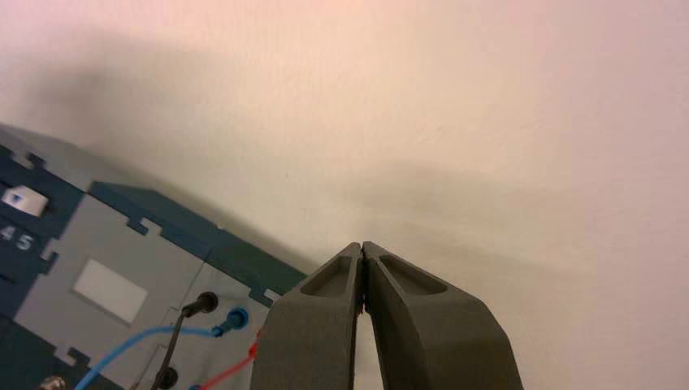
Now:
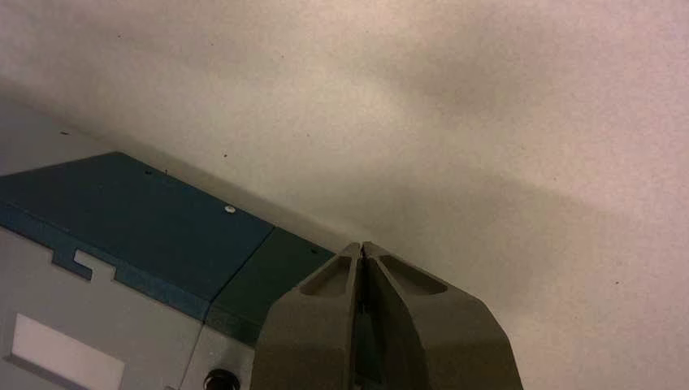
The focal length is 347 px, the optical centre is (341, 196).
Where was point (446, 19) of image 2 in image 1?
[286, 190]
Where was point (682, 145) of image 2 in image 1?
[418, 242]
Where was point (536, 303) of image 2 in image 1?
[369, 351]
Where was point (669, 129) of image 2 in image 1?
[409, 234]
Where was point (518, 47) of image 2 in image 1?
[325, 201]
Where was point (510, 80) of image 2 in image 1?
[324, 217]
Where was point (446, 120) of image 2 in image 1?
[294, 242]
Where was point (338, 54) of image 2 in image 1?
[231, 213]
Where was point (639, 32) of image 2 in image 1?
[380, 189]
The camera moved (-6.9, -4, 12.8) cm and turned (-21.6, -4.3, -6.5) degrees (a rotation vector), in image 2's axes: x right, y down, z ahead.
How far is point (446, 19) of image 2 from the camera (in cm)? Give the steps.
In image 1: (286, 190)
Lens distortion: small
Corrected for the turn = (286, 190) rotated by (21.6, 4.3, 6.5) degrees = (318, 47)
Shift in x = 318 - 446 = -128 px
Pixels from centre = 318 - 341 = -23 px
Depth = (focal length · move right - pixels from centre · move ahead) / shift = (347 · (-6.9) - (-23) · 12.8) / (-128) = (-2394.3 - (-294.4)) / (-128) = -2099.9 / (-128) = 16.4 cm
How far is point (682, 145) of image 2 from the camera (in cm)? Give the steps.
In image 1: (418, 242)
Lens distortion: small
Corrected for the turn = (418, 242) rotated by (21.6, 4.3, 6.5) degrees = (449, 119)
Shift in x = 449 - 682 = -233 px
Pixels from centre = 449 - 341 = 108 px
Depth = (focal length · move right - pixels from centre · move ahead) / shift = (347 · (-6.9) - 108 · 12.8) / (-233) = (-2394.3 - 1382.4) / (-233) = -3776.7 / (-233) = 16.2 cm
